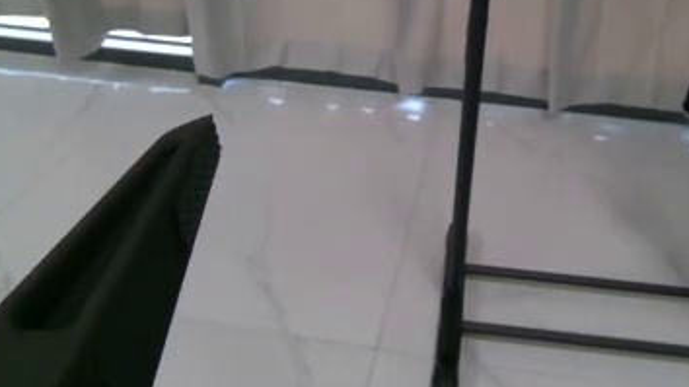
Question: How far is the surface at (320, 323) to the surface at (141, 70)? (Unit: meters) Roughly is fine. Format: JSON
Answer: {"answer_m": 1.1}

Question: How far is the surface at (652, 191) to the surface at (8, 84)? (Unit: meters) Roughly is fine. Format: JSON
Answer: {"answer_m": 1.7}

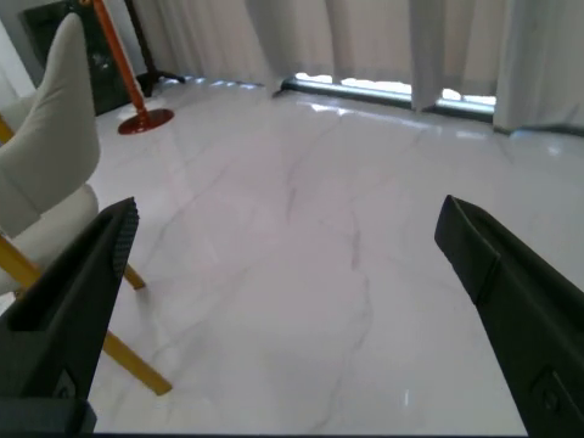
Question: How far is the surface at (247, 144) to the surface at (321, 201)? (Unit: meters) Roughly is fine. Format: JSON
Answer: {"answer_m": 0.7}

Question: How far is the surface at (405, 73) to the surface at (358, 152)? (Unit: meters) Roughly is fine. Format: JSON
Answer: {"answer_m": 0.5}

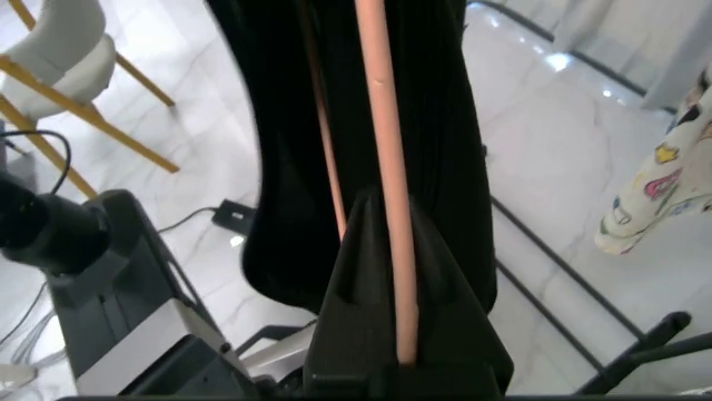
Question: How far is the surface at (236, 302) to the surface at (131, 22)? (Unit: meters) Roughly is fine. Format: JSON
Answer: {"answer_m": 2.0}

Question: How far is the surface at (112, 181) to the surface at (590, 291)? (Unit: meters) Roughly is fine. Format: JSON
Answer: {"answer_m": 1.9}

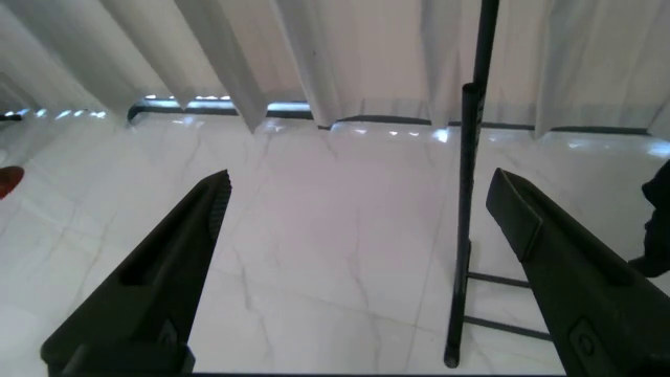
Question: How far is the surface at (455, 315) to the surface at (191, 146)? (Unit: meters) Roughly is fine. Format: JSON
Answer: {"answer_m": 1.6}

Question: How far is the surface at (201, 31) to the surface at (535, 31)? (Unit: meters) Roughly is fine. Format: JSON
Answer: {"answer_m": 1.3}

